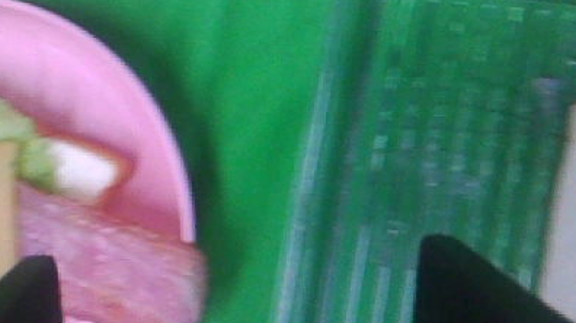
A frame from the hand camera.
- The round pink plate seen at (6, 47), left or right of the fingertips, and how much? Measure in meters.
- Left: 0.094 meters
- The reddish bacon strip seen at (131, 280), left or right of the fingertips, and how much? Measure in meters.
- Left: 0.035 meters
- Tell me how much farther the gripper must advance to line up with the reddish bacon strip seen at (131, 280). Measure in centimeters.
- About 15.4 centimeters
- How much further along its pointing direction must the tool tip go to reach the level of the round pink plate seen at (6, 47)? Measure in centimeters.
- About 22.0 centimeters
